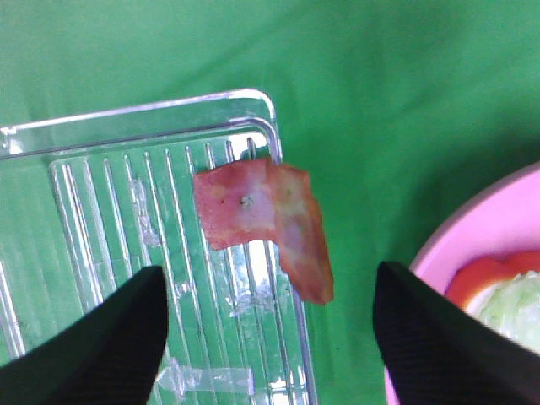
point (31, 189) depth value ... 22.5 centimeters
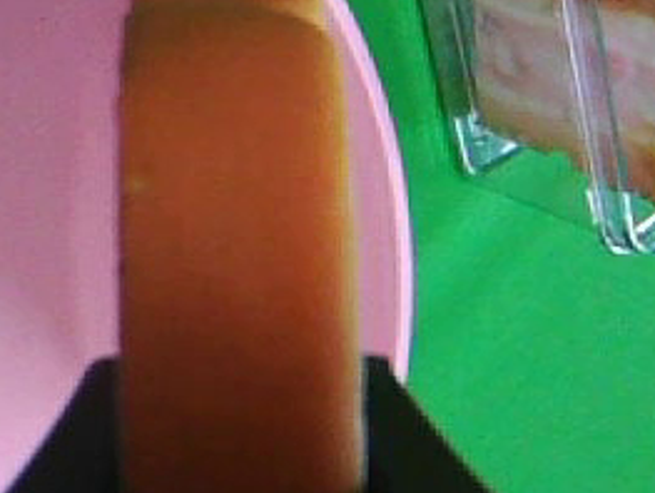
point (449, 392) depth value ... 30.5 centimeters
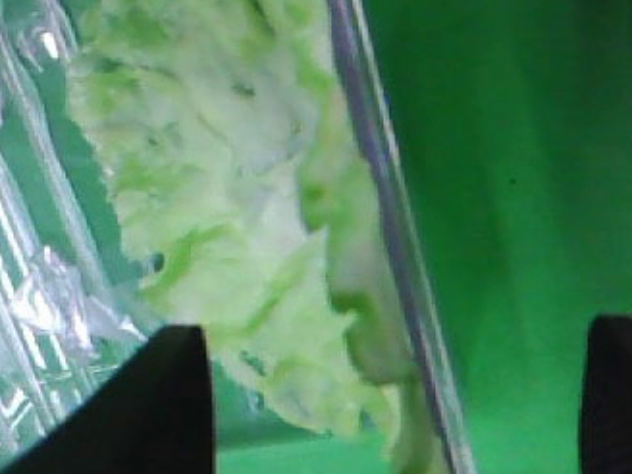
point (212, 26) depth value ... 16.7 centimeters
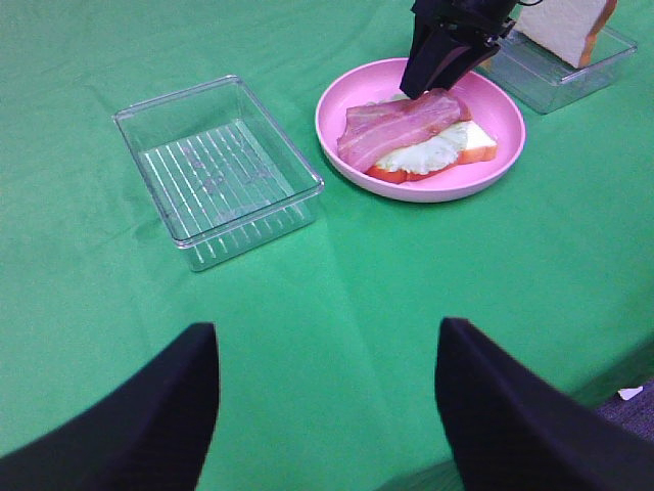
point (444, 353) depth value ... 11.4 centimeters
